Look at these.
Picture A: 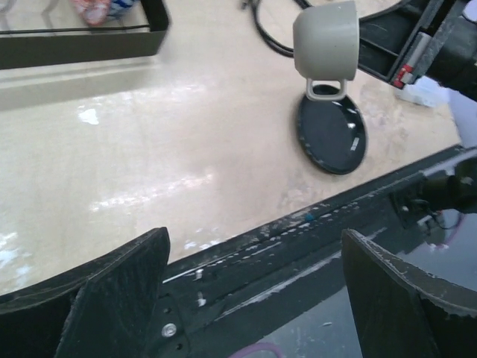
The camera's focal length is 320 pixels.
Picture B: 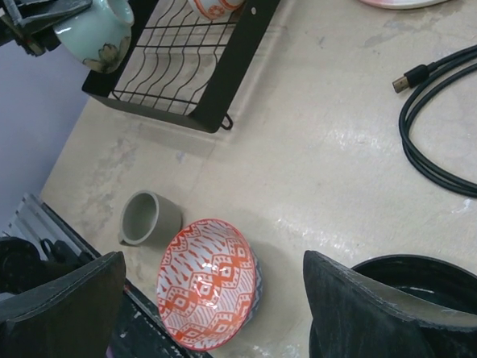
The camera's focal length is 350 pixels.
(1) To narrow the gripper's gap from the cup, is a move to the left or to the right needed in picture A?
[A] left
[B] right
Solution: B
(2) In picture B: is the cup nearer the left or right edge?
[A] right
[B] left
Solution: B
